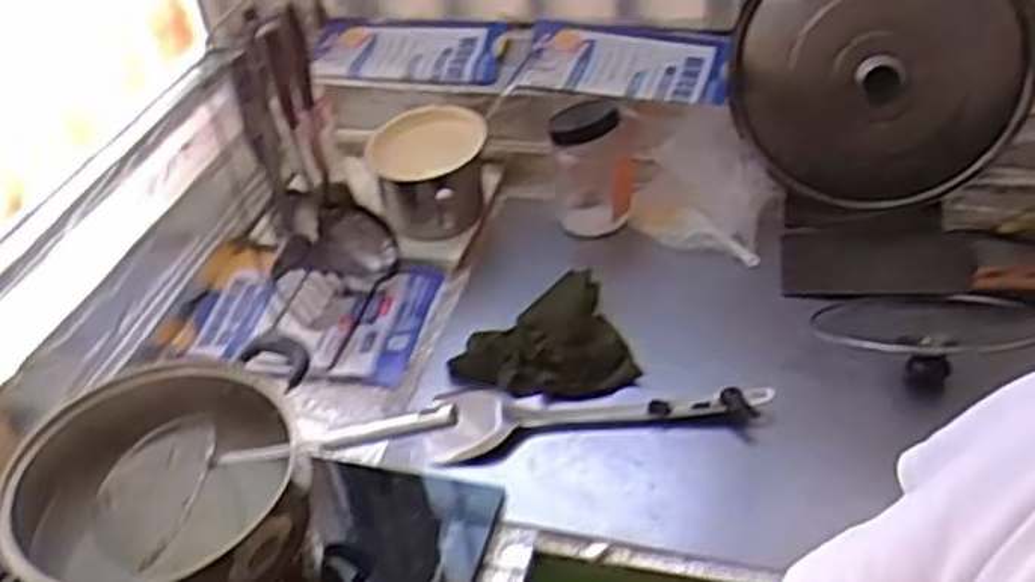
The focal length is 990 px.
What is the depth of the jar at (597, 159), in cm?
120.9
